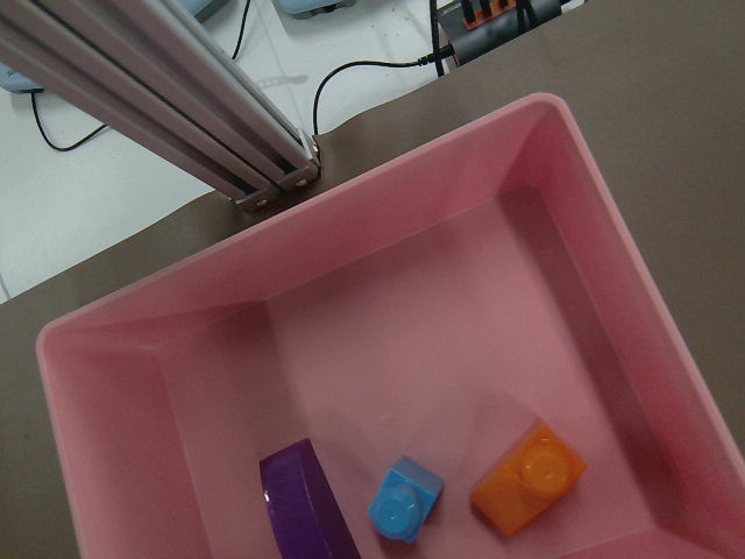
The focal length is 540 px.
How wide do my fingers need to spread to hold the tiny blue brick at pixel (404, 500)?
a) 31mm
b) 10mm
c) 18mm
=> a
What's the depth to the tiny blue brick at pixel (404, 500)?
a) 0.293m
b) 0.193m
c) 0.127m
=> a
